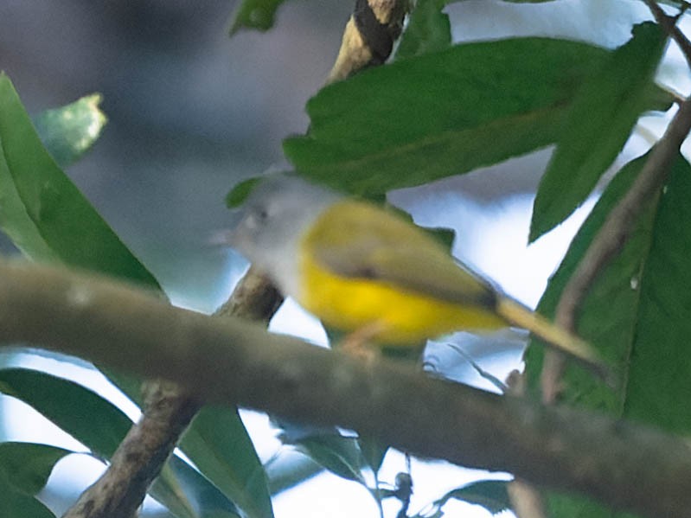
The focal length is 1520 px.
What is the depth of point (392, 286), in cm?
40.9
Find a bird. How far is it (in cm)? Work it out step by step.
Location: (375, 270)
Edge pixels: (243, 215), (601, 363)
Size in pixels = √((601 − 243)² + (363 − 215)²) = 387 px
Real size ≈ 10.7 cm
Distance from the camera = focal length × real size / size in pixels = 1520 × 10.7 / 387 = 42.0 cm
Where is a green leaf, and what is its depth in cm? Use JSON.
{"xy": [643, 343], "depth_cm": 47.7}
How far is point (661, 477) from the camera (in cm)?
33.2
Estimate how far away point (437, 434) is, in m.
0.320
